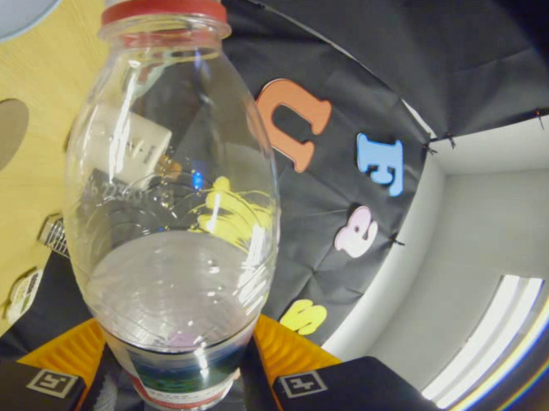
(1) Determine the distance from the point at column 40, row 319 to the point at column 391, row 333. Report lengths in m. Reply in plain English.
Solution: Roughly 2.867 m in a straight line.
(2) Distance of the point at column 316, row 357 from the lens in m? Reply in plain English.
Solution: Approximately 0.092 m.
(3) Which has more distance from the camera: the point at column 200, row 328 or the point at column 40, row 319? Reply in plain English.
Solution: I'd go with the point at column 40, row 319.
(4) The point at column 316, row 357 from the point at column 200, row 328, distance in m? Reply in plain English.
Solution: Around 0.052 m, point to point.
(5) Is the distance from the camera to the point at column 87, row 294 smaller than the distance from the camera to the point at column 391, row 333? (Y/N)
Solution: Y
